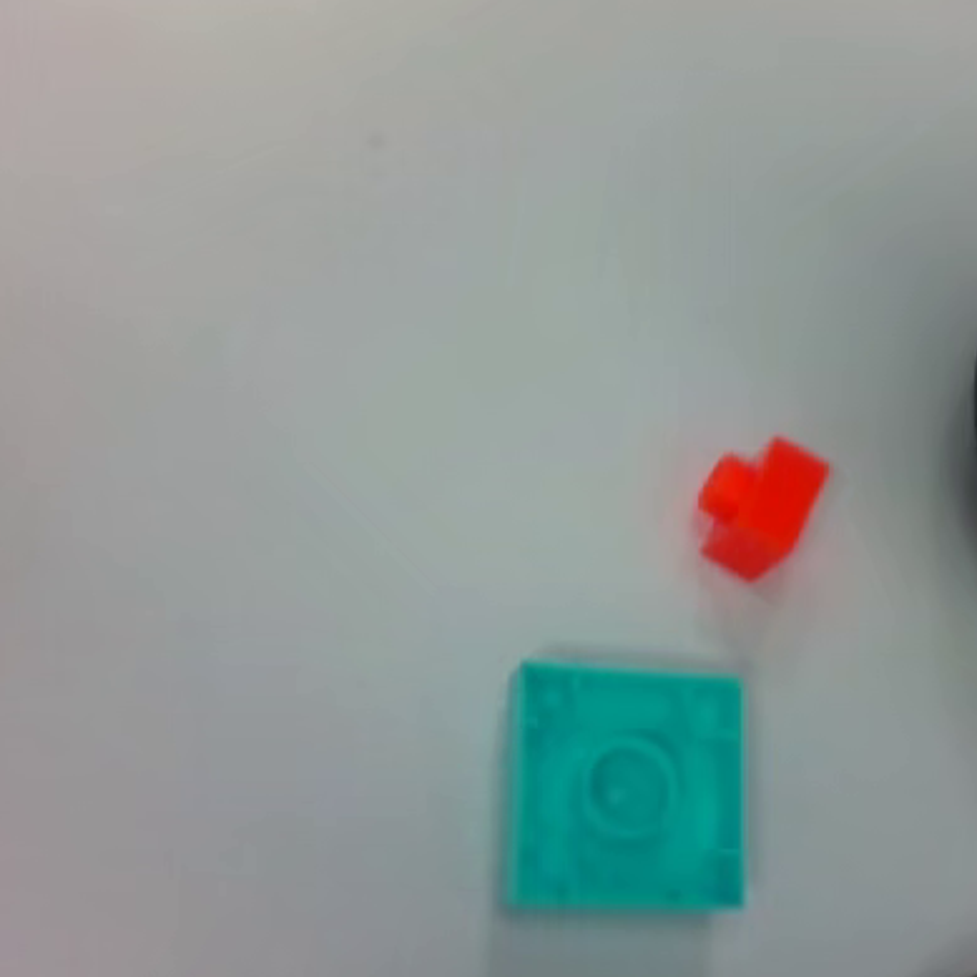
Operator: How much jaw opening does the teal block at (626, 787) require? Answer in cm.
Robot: 3.3 cm
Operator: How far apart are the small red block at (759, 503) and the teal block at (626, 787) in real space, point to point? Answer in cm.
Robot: 4.5 cm
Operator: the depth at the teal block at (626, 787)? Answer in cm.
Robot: 20.8 cm
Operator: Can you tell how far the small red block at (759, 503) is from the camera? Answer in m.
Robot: 0.218 m
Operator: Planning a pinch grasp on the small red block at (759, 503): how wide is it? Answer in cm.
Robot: 1.5 cm
